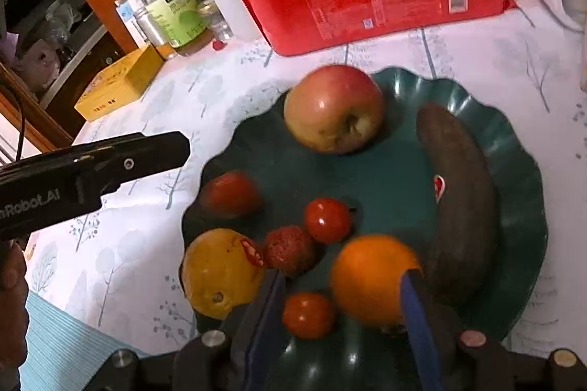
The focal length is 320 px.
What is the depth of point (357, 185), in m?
0.222
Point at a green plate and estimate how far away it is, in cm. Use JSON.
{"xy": [356, 368], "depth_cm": 15.4}
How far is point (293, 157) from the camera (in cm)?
25.0
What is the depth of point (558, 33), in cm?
26.1
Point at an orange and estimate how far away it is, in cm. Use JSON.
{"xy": [371, 264], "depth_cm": 15.3}
